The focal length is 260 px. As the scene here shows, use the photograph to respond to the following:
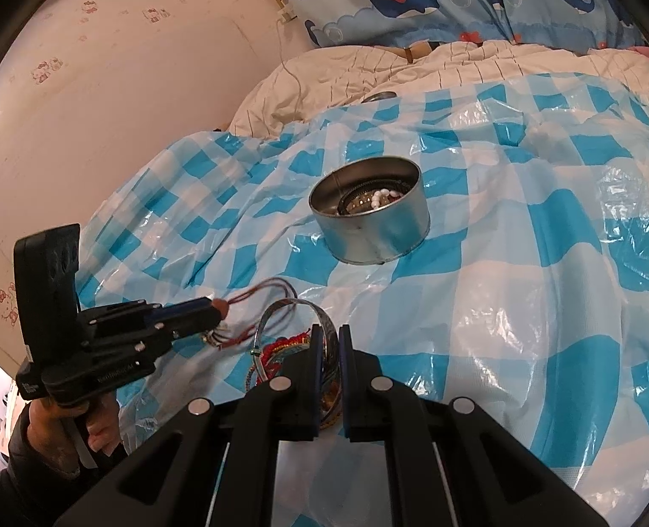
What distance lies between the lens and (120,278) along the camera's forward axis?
337 mm

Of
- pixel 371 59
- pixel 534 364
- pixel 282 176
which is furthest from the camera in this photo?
pixel 371 59

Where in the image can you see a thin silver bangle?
[287, 304]

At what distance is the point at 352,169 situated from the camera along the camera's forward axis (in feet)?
0.811

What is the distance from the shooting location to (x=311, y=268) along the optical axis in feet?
0.769

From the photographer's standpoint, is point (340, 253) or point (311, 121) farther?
point (311, 121)

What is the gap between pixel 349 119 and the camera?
1.450ft

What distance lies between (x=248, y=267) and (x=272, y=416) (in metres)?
0.240

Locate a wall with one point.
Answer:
(117, 113)

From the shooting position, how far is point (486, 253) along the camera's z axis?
13.8cm

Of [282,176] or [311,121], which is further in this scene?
[311,121]

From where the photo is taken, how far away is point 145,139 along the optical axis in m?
0.664

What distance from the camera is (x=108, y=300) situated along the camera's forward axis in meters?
0.318

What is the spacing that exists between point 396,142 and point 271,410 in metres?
0.360

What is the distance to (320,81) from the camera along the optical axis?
29.22 inches

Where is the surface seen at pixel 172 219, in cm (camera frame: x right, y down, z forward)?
(-27.9, -8.3, 41.8)

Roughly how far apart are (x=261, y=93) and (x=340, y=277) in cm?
79.5

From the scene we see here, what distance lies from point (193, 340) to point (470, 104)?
469 millimetres

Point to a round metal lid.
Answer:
[379,96]

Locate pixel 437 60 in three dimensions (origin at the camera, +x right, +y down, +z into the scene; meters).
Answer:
(0.331, -0.611, 0.552)
